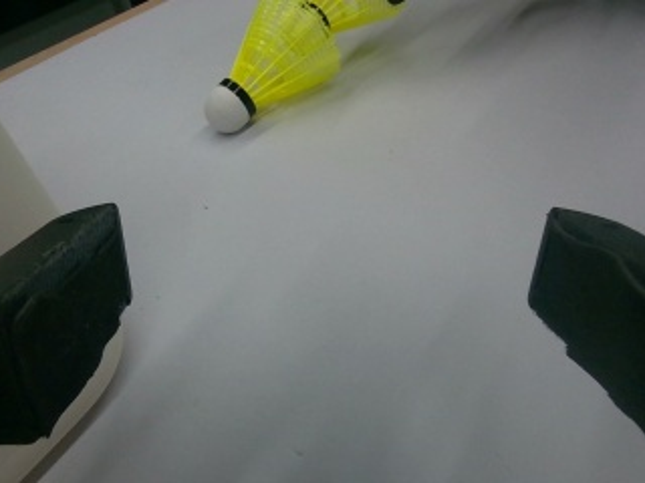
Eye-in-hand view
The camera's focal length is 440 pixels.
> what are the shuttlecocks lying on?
a pale, flat surface
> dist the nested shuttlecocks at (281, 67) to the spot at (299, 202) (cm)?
About 9 cm, straight-line.
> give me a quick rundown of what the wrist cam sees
Bright yellow shuttlecocks with black bands lie near the top of a plain, pale grey-white surface. Two dark gripper fingers come in from the left and right edges, with open space between them. A smooth off-white object sits behind the left finger.
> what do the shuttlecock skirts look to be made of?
They look like moulded plastic mesh.
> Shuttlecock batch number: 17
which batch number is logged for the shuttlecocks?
batch 17
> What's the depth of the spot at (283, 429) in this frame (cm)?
Somewhere near 13 cm.
